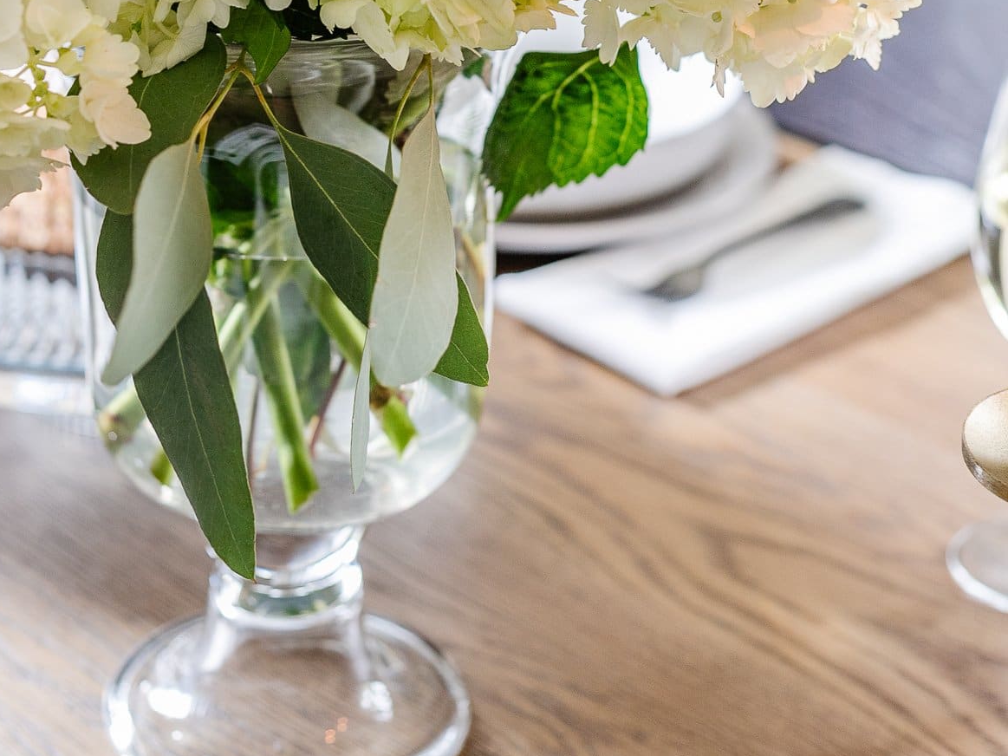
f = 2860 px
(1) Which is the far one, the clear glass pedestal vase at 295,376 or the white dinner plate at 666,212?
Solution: The white dinner plate.
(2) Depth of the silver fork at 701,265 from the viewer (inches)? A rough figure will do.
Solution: 50 in.
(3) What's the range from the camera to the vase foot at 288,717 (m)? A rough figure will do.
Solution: 1.04 m.
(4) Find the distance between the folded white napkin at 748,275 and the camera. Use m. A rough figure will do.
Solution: 1.28 m.
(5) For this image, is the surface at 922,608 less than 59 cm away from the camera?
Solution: No.
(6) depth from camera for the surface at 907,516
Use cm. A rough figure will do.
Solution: 116 cm.
